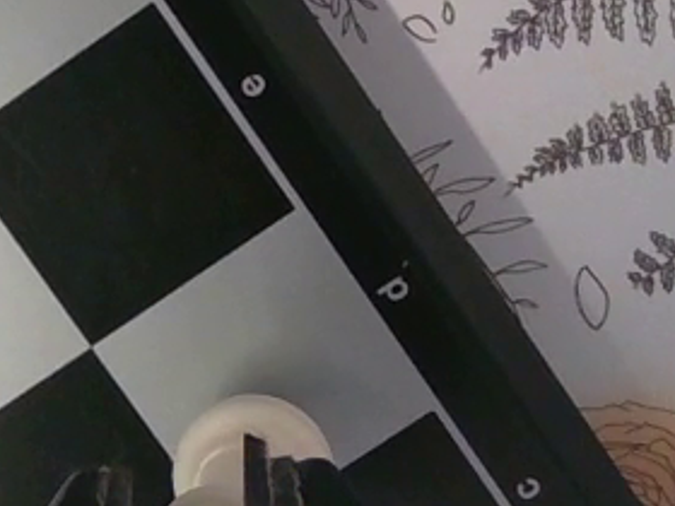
Camera-to-pixel (370, 121) range? I need it in centimetres. Roughly is fine. Write numbers in words.
Thirteen centimetres.
Are the camera and pixel (85, 227) separated by more than 6 centimetres?
Yes.
Which of pixel (47, 73) and pixel (591, 384) is the camera farther from?
Pixel (591, 384).
Report the depth value at pixel (167, 186). I need it in centimetres. Roughly is fine. Write numbers in words.
Thirteen centimetres.
What's the camera depth reading for pixel (611, 468)? I need it in centimetres. Roughly is fine. Write numbers in words.
Fourteen centimetres.
camera to pixel (459, 54) distance pls
I need it in centimetres. Roughly is fine. Write numbers in words.
Fifteen centimetres.
